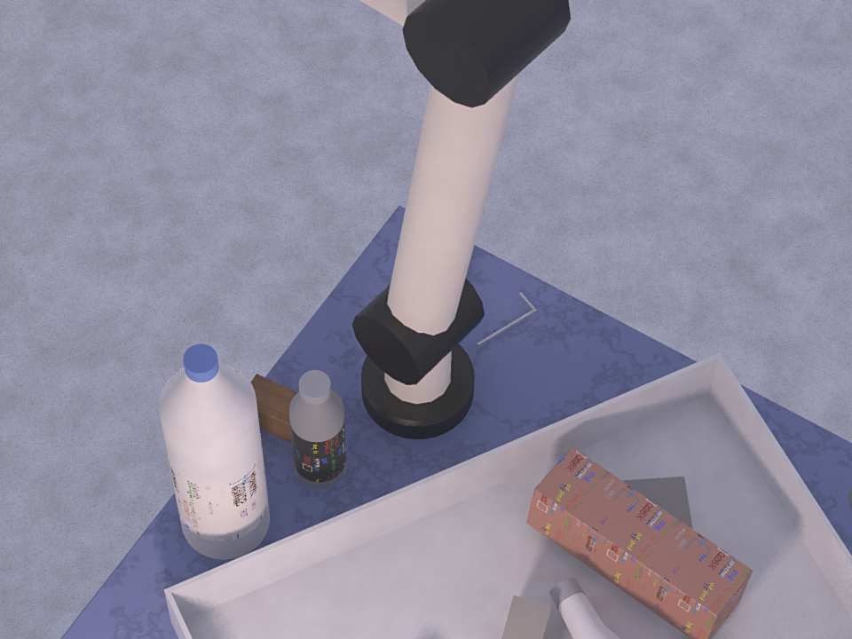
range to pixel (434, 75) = 1.6 metres
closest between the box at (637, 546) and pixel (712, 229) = the box at (637, 546)
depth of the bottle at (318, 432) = 2.0 metres
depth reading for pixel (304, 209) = 3.1 metres
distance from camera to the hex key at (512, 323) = 2.2 metres
